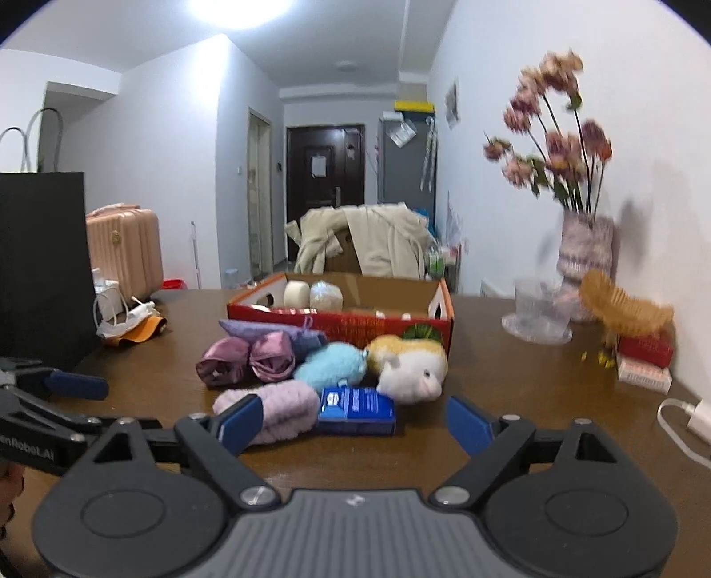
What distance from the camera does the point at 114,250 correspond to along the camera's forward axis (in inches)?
24.01

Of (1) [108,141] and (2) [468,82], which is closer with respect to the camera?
(2) [468,82]

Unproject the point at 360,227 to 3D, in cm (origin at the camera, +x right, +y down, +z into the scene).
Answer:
(1.1, -36.6, 126.2)

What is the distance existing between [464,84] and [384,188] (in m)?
1.440

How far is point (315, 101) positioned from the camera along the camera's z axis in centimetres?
409.7

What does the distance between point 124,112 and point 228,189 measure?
5.249ft

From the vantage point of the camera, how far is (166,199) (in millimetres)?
2623

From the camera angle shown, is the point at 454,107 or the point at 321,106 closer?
the point at 454,107

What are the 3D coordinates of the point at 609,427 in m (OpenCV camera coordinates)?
(0.296, 0.125, 0.289)

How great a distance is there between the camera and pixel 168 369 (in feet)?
1.379

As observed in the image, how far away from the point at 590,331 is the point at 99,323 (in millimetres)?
989

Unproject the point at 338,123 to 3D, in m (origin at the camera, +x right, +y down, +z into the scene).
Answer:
(-0.281, -2.906, 4.238)

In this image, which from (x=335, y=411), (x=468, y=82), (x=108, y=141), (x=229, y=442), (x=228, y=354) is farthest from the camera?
(x=108, y=141)

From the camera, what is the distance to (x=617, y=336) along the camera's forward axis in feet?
1.454

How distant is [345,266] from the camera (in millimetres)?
1301

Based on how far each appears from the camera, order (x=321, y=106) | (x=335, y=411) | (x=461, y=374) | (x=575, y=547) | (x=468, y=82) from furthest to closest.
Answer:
(x=321, y=106), (x=468, y=82), (x=461, y=374), (x=335, y=411), (x=575, y=547)

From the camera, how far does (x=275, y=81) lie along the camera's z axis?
353.1 cm

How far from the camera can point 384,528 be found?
4.4 cm

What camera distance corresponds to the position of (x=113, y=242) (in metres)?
0.603

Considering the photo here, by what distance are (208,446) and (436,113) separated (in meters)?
3.331

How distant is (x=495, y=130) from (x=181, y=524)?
1688 mm

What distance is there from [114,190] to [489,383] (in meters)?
3.776

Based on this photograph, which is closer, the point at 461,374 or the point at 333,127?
the point at 461,374
